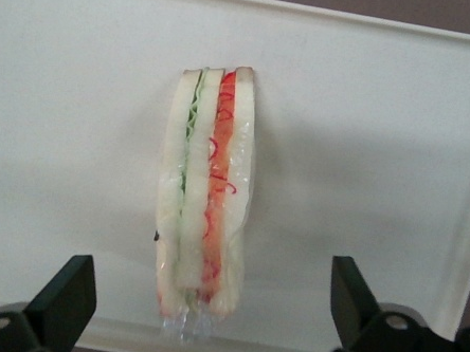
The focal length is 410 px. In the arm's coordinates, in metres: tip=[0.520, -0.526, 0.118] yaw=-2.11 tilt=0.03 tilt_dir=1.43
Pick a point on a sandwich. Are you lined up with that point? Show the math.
Sandwich: pixel (205, 202)
Going straight down, the gripper lands at: (226, 211)
Error right in the image ~ -0.011 m
Error up in the image ~ 0.005 m
Image right, in the arm's axes = (cos(yaw), sin(yaw)) = (cos(-2.11), sin(-2.11)) = (-0.513, -0.858)
Image up, in the arm's axes = (-sin(yaw), cos(yaw)) = (0.858, -0.513)
Move = error right * image right + error up * image up = -0.011 * (-0.513, -0.858) + 0.005 * (0.858, -0.513) = (0.010, 0.007) m
Target = tip + move = (0.520, -0.526) + (0.010, 0.007) = (0.530, -0.519) m
Distance to move = sqrt(0.010**2 + 0.007**2) = 0.012 m
Lined up (within 0.02 m)? 0.012 < 0.02, so yes
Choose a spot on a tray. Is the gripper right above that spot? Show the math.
Tray: pixel (382, 115)
Going straight down, the gripper lands at: (226, 211)
Error right in the image ~ 0.098 m
Error up in the image ~ 0.042 m
Image right, in the arm's axes = (cos(yaw), sin(yaw)) = (cos(-2.11), sin(-2.11)) = (-0.513, -0.858)
Image up, in the arm's axes = (-sin(yaw), cos(yaw)) = (0.858, -0.513)
Move = error right * image right + error up * image up = 0.098 * (-0.513, -0.858) + 0.042 * (0.858, -0.513) = (-0.014, -0.106) m
Target = tip + move = (0.520, -0.526) + (-0.014, -0.106) = (0.506, -0.632) m
Distance to move = sqrt((-0.014)**2 + (-0.106)**2) = 0.107 m
Lined up (within 0.02 m)? 0.107 >= 0.02, so no
